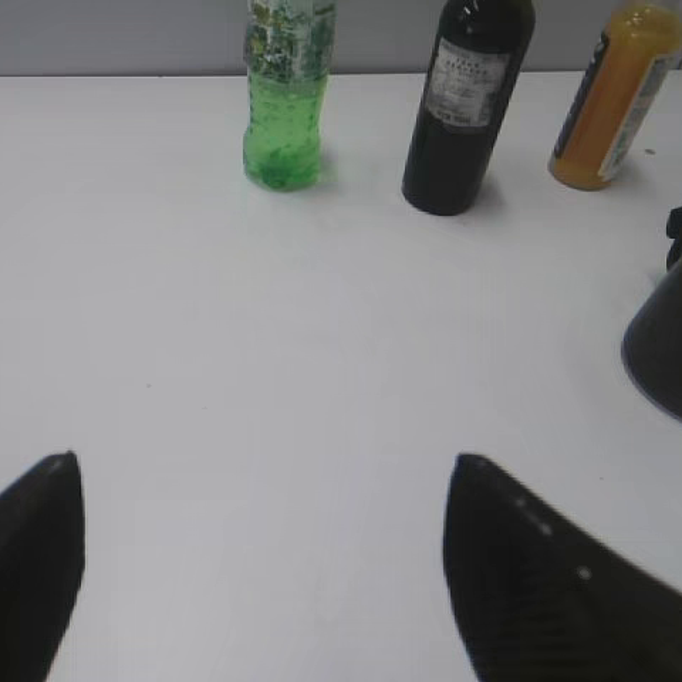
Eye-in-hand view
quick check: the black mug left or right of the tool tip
right
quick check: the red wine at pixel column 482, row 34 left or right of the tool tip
right
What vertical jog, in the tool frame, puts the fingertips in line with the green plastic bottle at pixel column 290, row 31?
up: 3.5 in
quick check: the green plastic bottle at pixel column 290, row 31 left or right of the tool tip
right
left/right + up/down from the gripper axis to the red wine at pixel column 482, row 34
right: 5.1 in; up: 3.4 in
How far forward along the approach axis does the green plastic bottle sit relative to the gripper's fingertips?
15.0 in
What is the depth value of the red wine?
16.2 in
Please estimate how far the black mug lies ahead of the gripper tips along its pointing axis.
9.7 in
